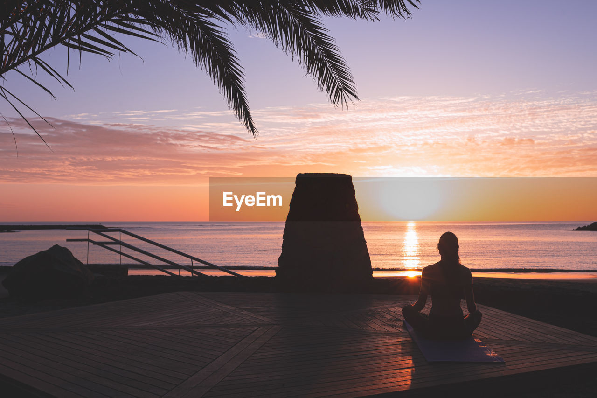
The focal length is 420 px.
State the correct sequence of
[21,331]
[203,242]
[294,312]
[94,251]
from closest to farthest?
[21,331]
[294,312]
[94,251]
[203,242]

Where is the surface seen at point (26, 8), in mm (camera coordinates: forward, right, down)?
(3582, -2328, -1632)

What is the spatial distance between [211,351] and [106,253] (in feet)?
106

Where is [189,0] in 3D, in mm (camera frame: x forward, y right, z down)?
(4547, -1182, -2157)

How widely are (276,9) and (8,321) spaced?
583 centimetres

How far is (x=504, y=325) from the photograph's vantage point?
19.0 ft

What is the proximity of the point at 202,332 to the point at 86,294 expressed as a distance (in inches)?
207

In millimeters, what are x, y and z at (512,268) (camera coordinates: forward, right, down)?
(24391, 12482, 4075)

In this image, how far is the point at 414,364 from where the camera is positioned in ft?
13.7

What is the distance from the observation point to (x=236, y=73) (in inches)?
270

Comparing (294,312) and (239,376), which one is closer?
(239,376)

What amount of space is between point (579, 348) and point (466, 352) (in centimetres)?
147

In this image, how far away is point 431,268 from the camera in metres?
4.59

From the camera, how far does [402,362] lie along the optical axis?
4.24 m

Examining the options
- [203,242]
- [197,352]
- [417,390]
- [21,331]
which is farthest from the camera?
[203,242]

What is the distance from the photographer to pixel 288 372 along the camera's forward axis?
13.1 feet

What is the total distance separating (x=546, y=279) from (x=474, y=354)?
1487cm

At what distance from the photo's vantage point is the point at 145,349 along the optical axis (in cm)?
470

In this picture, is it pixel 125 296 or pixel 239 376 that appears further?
pixel 125 296

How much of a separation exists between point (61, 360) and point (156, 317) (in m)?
1.96

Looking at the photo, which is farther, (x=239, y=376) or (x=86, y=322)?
(x=86, y=322)

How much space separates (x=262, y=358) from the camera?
171 inches

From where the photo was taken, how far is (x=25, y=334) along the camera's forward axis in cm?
527
